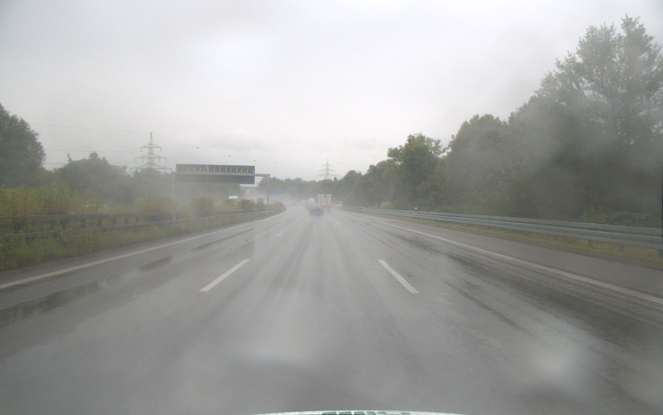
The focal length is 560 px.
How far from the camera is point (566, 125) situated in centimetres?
3513

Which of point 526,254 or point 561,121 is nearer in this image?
point 526,254

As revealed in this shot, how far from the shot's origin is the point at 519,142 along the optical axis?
51.4m

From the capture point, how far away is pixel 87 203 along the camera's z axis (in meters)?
18.1

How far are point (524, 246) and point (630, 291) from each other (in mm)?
10355

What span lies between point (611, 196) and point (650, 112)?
598cm

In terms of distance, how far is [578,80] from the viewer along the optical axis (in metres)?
36.1

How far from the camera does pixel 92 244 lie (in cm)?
1678

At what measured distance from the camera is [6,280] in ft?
38.1

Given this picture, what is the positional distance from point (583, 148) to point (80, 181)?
5866 cm

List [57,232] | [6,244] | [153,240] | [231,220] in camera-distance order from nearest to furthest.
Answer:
[6,244]
[57,232]
[153,240]
[231,220]

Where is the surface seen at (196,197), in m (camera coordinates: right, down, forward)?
(-9.07, -0.37, 36.02)

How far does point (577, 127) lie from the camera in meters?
38.0

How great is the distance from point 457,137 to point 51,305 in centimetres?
6821

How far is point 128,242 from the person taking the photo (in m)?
20.2

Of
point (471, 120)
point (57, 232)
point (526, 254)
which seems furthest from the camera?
point (471, 120)

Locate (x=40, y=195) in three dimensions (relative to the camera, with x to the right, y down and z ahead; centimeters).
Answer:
(-849, -25, 1599)

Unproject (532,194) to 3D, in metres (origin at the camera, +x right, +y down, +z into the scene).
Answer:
(13.13, -0.63, 37.34)

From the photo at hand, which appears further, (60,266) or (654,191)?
(654,191)

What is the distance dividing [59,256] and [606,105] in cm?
3524

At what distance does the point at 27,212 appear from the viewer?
48.8 ft

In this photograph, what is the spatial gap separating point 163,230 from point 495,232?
1610 centimetres

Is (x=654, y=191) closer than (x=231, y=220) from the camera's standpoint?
Yes
